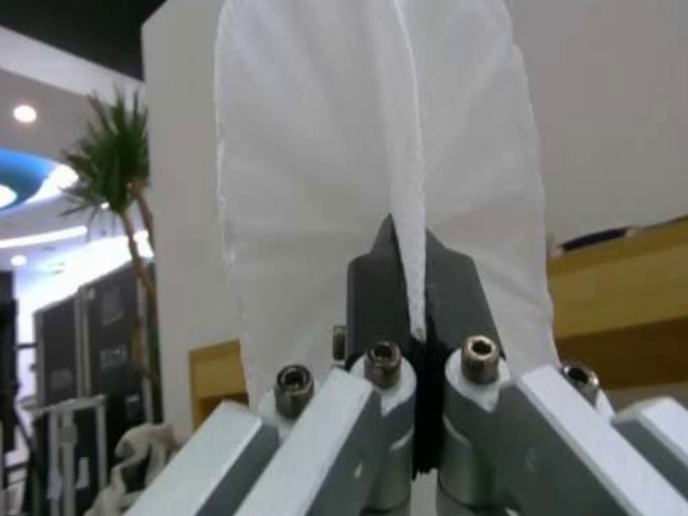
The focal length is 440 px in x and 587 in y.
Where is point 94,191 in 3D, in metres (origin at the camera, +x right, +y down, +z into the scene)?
(-1.513, -0.308, 2.755)

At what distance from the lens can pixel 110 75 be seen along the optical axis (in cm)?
476.1

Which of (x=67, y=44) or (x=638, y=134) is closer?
(x=638, y=134)

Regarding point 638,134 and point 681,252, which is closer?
point 681,252

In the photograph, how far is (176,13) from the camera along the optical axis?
7.403 feet

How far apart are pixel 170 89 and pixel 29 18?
2.988 metres

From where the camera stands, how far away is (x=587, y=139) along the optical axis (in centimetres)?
112.2

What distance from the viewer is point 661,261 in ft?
2.027

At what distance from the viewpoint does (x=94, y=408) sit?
8.796 ft

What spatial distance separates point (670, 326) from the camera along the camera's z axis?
652 mm

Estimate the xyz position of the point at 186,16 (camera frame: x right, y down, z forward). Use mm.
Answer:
(-773, -897, 2202)

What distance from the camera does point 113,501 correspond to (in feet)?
4.363

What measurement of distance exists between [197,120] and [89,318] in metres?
2.048

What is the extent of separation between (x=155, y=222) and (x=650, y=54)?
2.263 metres

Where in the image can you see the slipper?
[380, 147]

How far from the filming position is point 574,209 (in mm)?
1145

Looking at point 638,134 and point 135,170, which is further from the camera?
point 135,170

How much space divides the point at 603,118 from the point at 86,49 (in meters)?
5.029
